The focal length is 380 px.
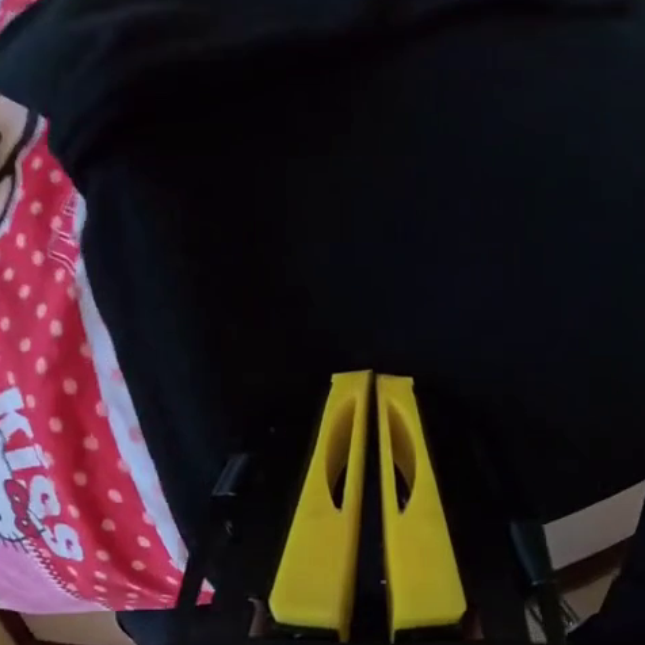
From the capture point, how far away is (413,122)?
0.199 metres

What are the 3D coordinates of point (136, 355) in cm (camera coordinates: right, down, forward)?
(-9.6, 1.4, 18.5)

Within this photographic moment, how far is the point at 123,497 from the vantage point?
19.3 cm

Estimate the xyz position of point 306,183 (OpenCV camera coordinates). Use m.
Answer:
(-0.009, -0.073, 0.197)

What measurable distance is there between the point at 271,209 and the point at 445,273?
0.313 feet

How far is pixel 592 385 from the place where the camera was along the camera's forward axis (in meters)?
0.192

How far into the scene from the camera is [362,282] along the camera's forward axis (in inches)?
7.61

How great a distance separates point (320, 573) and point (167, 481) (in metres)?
0.155

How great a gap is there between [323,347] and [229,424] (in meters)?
0.059

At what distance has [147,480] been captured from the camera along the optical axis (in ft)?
0.628

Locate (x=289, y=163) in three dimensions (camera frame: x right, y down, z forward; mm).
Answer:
(-19, -84, 197)

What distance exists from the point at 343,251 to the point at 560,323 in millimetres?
130

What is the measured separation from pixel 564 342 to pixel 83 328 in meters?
0.275

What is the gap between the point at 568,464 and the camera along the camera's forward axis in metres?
0.189

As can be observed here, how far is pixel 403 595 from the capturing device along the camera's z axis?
5.6cm

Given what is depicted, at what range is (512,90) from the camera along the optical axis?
0.195 m

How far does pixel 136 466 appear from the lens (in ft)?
0.631

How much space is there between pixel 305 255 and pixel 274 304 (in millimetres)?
29
